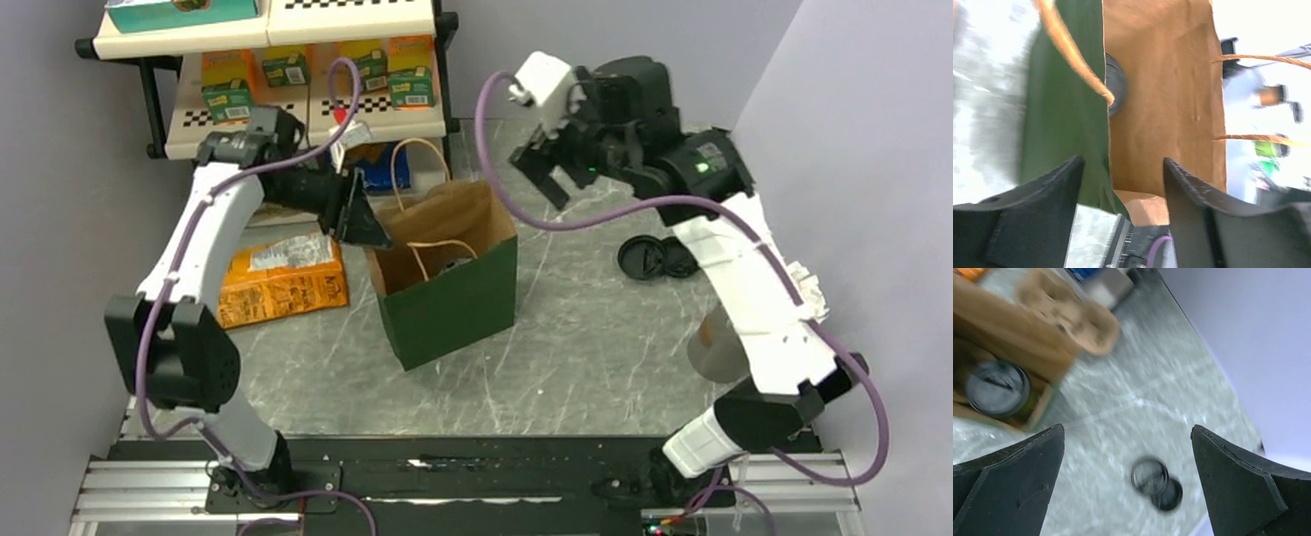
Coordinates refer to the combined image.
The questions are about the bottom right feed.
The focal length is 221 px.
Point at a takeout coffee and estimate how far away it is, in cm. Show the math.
Position in the image: (997, 388)
Opposite edges: (997, 361), (997, 418)
Size in the image = 418 - 361 = 57 px
Real size ~ 8.6 cm
Distance = focal length * real size / size in the image = 221 * 8.6 / 57 = 33.3 cm
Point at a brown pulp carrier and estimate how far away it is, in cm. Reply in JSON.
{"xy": [1070, 312], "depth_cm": 45.5}
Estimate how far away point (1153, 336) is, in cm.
59.6
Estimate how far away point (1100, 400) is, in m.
0.53
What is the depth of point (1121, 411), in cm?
54.3
